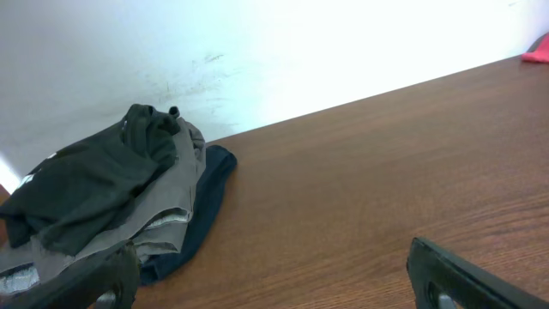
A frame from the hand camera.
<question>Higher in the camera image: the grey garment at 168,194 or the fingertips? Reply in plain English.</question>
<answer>In the camera image, the grey garment at 168,194 appears higher than the fingertips.</answer>
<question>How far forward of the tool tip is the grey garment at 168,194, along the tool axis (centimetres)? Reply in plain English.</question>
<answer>The forward offset of the grey garment at 168,194 from the gripper's fingertips along the approach axis is 19.2 centimetres.</answer>
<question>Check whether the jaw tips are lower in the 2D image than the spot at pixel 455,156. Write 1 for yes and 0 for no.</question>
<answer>1.</answer>
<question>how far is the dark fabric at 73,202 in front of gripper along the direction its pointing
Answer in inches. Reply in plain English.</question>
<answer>In the pointing direction, the distance still to close between the jaws and the dark fabric at 73,202 is 7.0 inches.</answer>
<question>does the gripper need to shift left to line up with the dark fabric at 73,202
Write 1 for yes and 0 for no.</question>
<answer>1</answer>
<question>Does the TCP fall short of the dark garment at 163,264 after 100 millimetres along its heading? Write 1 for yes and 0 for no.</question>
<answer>1</answer>
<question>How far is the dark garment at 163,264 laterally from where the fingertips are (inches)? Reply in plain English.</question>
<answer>Lining my fingers up with the dark garment at 163,264 takes a sideways move of 4.8 inches left.</answer>
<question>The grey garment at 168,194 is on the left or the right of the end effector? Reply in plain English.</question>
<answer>To reach the grey garment at 168,194, the hand has to go left.</answer>
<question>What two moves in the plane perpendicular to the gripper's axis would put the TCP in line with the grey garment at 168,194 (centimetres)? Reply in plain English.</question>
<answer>To center the grey garment at 168,194 on the tool axis, the gripper moves 12.0 centimetres left and 10.6 centimetres down.</answer>
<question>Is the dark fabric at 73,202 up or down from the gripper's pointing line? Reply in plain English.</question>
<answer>For pointing at the dark fabric at 73,202, the required vertical shift in the gripper's frame is down.</answer>
